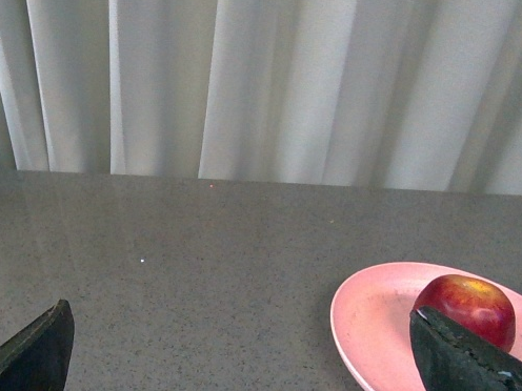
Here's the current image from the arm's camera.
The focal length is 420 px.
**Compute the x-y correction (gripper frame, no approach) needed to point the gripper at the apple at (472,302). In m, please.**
right by 0.224 m and down by 0.161 m

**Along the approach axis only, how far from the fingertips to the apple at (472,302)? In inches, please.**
7.8 in

